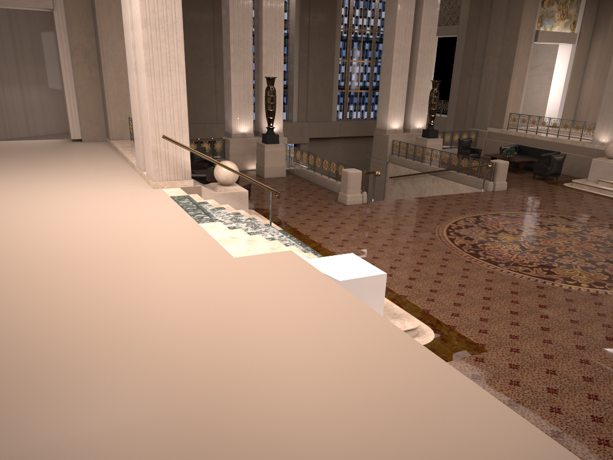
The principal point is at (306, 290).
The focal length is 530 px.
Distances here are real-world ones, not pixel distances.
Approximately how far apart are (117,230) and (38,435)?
4403 millimetres

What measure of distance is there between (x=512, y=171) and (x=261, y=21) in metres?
9.45

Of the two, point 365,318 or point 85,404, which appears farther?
point 365,318

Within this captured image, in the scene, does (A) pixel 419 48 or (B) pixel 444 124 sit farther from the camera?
(B) pixel 444 124

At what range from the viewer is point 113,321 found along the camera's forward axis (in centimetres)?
472

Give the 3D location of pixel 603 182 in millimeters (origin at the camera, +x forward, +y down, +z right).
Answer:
(15474, -3155, 8703)

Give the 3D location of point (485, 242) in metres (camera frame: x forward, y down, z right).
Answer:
(10.49, -0.95, 3.57)

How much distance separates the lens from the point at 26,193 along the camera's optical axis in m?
9.04

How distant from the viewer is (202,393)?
375 cm

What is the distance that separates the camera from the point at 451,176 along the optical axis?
16.2 meters

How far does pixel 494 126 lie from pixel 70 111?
15.3 m

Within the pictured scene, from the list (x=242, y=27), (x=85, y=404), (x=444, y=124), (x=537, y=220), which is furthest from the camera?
(x=444, y=124)

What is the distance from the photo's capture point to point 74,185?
31.7 ft

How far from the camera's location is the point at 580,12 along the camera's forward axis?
20874 millimetres

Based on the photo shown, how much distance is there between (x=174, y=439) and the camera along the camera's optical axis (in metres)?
3.28

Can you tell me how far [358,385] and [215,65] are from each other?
68.9 feet

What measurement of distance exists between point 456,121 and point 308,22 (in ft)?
25.3

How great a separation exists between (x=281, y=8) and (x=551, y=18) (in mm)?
11396

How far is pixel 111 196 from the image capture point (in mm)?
8989

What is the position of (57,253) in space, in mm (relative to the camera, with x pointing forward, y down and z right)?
(6311, -442, -2977)

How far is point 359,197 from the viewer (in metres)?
13.0

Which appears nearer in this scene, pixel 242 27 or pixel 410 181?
pixel 242 27

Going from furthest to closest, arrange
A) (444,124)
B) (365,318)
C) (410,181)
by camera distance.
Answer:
(444,124), (410,181), (365,318)
